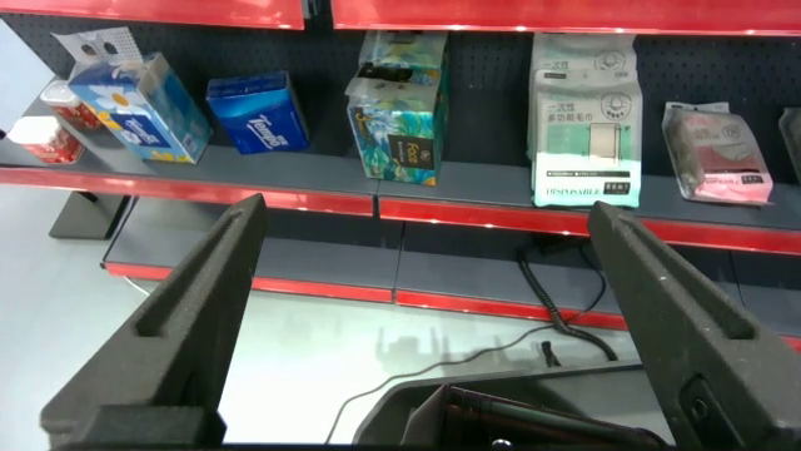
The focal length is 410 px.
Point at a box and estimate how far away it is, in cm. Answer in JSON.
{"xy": [252, 100], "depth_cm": 70.8}
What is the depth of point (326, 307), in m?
1.198
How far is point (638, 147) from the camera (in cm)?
68.8
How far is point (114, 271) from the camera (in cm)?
125.5
